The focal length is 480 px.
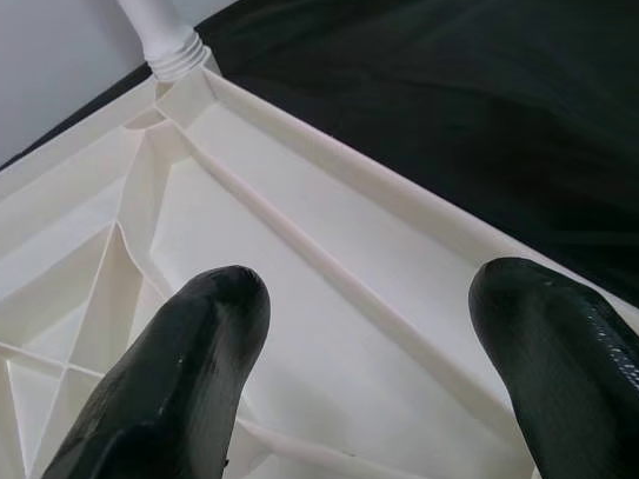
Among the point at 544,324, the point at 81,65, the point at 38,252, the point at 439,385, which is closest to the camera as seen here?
the point at 544,324

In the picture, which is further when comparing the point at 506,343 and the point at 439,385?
the point at 439,385

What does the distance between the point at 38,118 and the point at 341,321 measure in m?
0.318

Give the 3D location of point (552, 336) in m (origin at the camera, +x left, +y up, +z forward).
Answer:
(-0.036, -0.015, 0.071)

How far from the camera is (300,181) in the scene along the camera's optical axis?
0.840 ft

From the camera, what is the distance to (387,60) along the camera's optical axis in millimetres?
357

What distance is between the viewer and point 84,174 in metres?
0.322

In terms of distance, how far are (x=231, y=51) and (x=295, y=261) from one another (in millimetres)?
285

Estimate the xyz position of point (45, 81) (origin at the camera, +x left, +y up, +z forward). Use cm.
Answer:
(21.1, 12.1, 37.0)

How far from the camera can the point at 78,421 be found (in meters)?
0.061

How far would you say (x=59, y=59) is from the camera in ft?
1.216

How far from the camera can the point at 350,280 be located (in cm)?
20.4

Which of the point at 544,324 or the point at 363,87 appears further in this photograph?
the point at 363,87

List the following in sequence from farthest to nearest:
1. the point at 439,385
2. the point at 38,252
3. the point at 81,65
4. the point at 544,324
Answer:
1. the point at 81,65
2. the point at 38,252
3. the point at 439,385
4. the point at 544,324

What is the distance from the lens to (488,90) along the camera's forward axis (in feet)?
0.976

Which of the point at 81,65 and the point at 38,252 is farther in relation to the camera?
the point at 81,65

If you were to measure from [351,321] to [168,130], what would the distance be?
21.4cm

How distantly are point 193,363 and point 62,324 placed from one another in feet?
0.714

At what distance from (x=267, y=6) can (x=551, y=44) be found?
27.4 centimetres

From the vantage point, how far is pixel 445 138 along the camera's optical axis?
0.937 ft

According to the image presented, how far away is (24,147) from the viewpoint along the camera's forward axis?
0.374m

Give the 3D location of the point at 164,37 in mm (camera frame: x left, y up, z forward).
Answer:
(110, 143, 341)

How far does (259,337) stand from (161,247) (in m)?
0.186
